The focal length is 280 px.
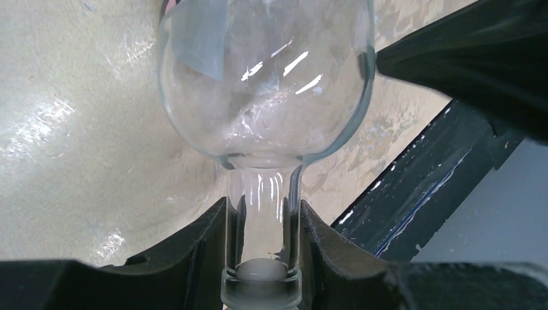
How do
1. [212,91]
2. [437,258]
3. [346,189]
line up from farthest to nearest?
1. [437,258]
2. [346,189]
3. [212,91]

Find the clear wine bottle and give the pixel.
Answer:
[265, 84]

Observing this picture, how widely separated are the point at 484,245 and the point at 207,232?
417 mm

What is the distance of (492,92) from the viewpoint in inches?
4.02

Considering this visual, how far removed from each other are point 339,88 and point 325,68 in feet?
0.04

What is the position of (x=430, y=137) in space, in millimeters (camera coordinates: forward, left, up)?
(290, -159, 21)

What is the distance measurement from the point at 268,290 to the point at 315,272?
0.130ft

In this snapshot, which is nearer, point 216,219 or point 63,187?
point 216,219

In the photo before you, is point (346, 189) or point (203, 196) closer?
point (203, 196)

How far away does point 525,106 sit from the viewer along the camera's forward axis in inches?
3.86

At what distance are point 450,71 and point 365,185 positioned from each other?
0.580ft

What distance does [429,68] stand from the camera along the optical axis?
110mm

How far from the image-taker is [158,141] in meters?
0.18

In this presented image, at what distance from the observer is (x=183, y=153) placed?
0.19 metres

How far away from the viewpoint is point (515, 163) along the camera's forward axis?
0.36 m

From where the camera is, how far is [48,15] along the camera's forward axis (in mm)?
149

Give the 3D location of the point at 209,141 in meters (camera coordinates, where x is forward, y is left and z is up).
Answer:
(0.137, 0.034, 0.008)

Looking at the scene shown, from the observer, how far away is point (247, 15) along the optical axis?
12.4 cm
